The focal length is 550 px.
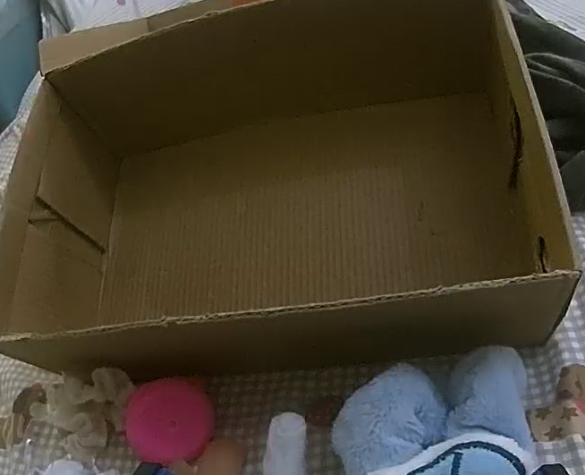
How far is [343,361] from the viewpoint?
274 millimetres

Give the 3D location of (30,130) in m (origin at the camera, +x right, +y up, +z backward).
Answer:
(-0.164, 0.072, -0.314)

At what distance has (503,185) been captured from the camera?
30.8cm

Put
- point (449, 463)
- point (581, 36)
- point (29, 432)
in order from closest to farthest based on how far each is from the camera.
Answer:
point (449, 463)
point (29, 432)
point (581, 36)

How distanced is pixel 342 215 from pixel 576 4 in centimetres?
45.3

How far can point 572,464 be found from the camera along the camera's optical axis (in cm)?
18.9

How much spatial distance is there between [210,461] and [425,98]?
0.260m

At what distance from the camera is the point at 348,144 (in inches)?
13.99

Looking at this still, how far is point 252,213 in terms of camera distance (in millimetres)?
353

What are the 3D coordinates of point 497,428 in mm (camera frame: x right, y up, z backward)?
(80, -74, -195)

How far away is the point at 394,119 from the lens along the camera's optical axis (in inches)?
13.93

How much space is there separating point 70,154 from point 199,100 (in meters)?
0.094

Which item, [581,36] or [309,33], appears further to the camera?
[581,36]

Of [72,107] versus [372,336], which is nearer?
[372,336]

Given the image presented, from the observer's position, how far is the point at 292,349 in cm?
24.9

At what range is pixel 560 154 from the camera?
320 millimetres

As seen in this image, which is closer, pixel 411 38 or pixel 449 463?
pixel 449 463

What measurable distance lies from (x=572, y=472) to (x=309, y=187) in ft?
0.749

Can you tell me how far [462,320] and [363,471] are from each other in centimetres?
7.4

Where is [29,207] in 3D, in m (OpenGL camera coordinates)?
(-0.158, 0.023, -0.306)

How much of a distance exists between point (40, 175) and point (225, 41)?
138 millimetres

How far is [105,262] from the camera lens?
1.225ft

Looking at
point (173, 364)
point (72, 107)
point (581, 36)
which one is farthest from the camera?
point (581, 36)
